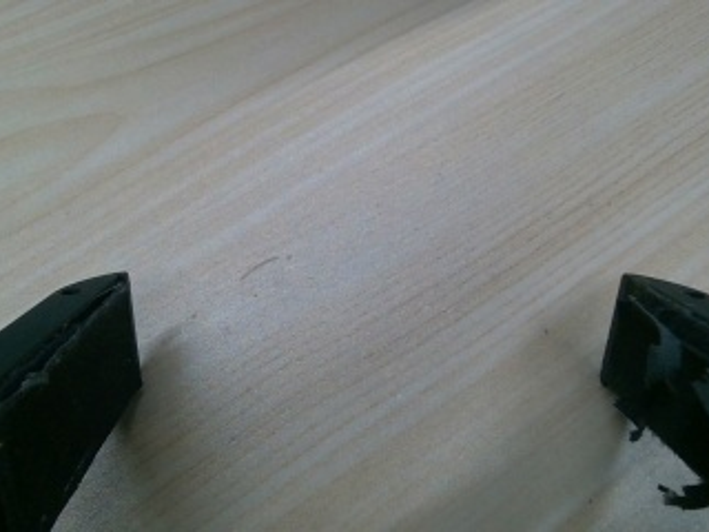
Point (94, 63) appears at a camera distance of 13.2cm.
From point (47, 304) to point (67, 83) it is 8.8cm.
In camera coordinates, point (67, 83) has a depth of 12.8cm.
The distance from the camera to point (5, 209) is 11.0cm.
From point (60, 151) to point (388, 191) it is 8.4cm.
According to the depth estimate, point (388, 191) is 11.6cm from the camera.
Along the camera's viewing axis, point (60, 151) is 11.8cm out.
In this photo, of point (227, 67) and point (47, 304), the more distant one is point (227, 67).
